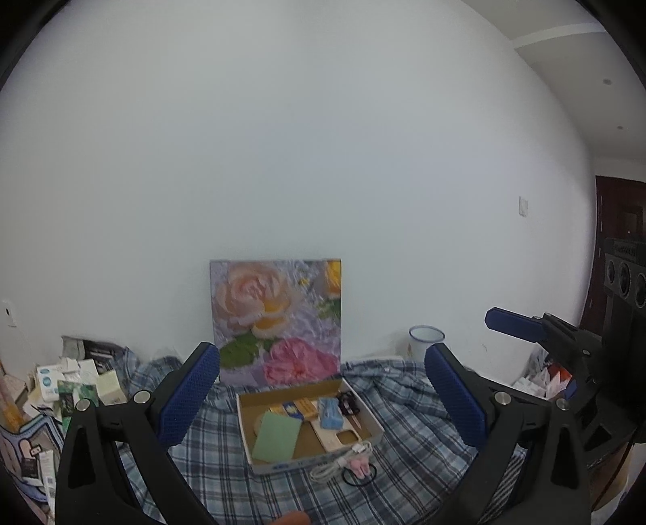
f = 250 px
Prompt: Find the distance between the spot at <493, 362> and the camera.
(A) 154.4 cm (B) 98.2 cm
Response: (B)

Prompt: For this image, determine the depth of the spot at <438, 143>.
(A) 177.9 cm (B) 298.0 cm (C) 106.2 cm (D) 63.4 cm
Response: (D)

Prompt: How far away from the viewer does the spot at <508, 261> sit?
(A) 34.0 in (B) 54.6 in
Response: (A)

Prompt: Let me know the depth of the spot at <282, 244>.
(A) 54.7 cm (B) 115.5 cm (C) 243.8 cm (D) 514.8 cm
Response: (A)

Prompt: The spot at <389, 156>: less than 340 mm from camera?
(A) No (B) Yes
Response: (A)

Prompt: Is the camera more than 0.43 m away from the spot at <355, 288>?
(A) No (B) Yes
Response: (B)

